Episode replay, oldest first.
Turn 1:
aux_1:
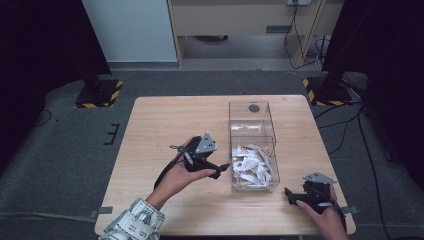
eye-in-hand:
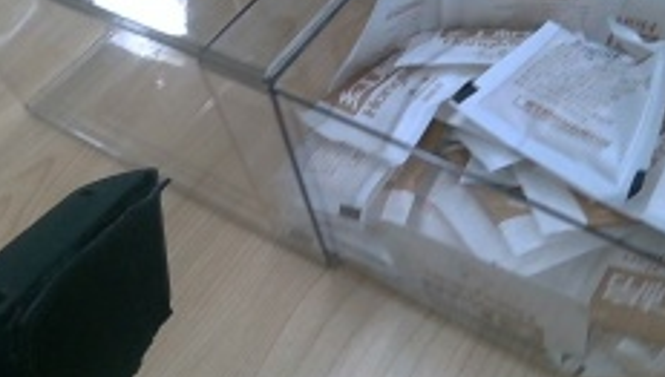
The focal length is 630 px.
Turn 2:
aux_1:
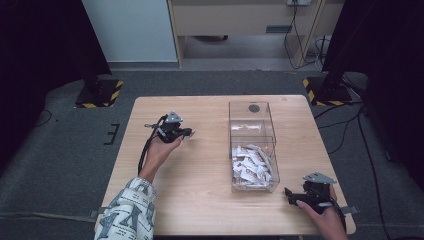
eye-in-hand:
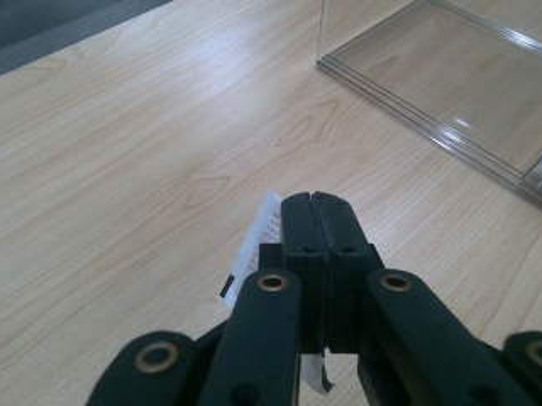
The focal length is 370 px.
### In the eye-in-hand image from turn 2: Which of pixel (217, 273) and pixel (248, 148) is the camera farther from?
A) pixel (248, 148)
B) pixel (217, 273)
A) pixel (248, 148)

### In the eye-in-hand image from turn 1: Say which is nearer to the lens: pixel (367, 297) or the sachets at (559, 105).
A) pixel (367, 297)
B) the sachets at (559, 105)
B) the sachets at (559, 105)

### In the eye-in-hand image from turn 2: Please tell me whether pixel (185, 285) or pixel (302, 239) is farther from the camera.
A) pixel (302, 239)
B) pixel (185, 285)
B) pixel (185, 285)

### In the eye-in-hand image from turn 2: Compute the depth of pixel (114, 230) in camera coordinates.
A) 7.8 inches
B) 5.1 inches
A) 7.8 inches

